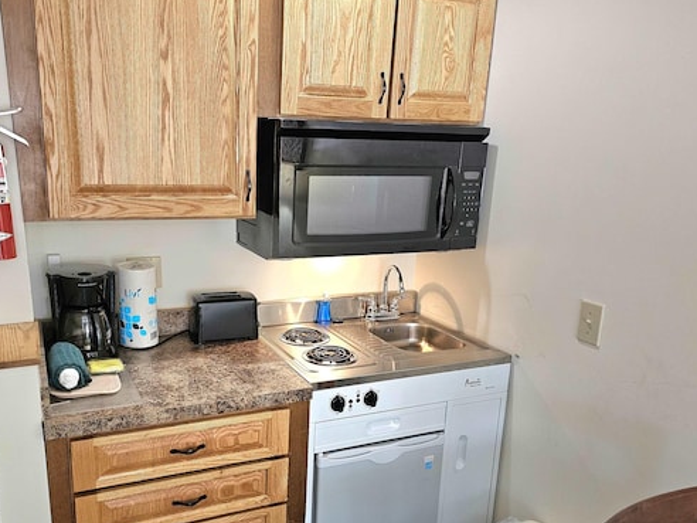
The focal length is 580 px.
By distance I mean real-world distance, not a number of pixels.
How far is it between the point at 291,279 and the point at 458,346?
672 mm

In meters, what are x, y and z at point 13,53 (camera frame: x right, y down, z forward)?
(-0.82, -0.51, 1.38)

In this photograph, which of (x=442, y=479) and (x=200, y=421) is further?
(x=442, y=479)

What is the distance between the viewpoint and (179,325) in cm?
202

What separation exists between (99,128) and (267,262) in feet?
2.73

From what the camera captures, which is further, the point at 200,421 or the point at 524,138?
the point at 524,138

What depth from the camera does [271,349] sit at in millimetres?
1927

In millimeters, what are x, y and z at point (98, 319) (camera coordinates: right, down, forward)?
(-768, 178, 1716)

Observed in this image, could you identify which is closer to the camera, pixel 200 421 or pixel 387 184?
pixel 200 421

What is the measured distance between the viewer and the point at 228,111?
1637 mm

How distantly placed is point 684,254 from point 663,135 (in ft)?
0.99

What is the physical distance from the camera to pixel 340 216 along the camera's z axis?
1.81 m

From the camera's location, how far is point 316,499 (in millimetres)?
1716

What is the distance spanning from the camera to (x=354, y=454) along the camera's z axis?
174cm

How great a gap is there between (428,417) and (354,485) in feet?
1.06

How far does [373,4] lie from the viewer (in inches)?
69.5

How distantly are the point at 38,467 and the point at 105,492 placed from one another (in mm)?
179

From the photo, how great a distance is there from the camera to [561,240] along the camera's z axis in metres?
1.79

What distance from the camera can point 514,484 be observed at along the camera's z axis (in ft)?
6.63

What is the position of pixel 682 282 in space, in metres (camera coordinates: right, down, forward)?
(0.82, 0.05, 1.49)

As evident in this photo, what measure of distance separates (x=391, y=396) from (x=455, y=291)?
61 centimetres
